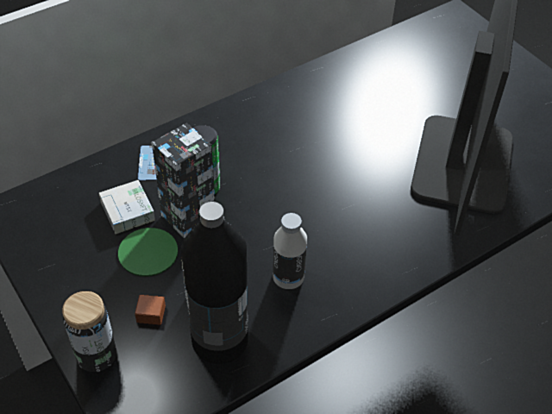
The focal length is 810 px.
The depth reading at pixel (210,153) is one hundred thirty centimetres.
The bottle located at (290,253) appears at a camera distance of one hundred twenty-six centimetres.
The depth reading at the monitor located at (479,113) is one hundred thirty centimetres.
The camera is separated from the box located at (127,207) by one hundred forty centimetres.
